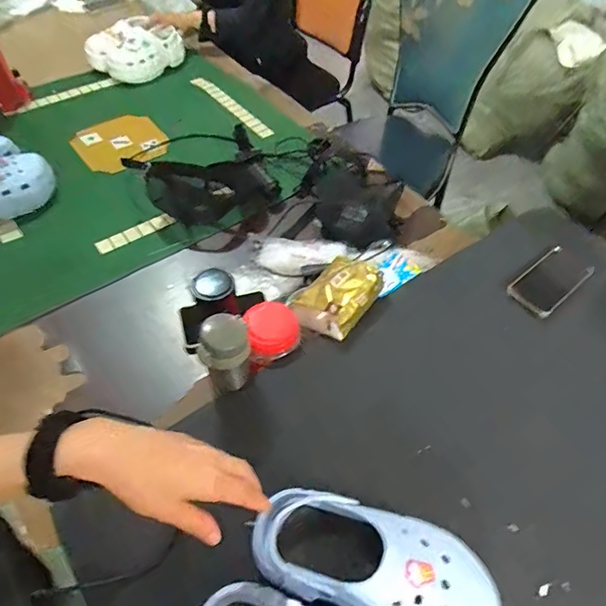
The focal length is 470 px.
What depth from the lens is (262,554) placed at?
0.49m

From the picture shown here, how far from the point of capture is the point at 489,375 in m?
0.78

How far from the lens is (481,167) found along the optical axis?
2334mm

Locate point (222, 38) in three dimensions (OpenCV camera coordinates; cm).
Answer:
(-28.4, -93.7, 165.1)

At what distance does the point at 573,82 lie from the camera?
1784 mm

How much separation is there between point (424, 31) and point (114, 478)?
5.303ft

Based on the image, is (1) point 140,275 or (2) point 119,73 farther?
(2) point 119,73

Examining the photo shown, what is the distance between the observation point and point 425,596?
44.8 cm

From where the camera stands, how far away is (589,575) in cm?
67.0

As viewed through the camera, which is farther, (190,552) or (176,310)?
(176,310)

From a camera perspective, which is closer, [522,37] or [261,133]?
[261,133]

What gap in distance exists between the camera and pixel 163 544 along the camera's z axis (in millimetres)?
547

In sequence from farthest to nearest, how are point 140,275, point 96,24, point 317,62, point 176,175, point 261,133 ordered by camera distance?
point 317,62
point 96,24
point 261,133
point 176,175
point 140,275

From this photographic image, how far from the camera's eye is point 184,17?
4.767 ft

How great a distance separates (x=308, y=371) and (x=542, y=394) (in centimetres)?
38.5

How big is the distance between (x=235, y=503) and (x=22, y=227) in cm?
89.9

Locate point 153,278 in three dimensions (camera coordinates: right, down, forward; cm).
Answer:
(-29.8, -4.8, 94.1)

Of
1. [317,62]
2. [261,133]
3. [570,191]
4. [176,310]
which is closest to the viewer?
[176,310]

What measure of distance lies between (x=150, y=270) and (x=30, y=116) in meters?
0.61

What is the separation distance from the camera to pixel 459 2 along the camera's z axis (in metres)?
1.39

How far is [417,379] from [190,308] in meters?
0.42

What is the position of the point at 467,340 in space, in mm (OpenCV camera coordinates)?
(273, 63, 773)

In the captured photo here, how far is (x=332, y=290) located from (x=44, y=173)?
694mm
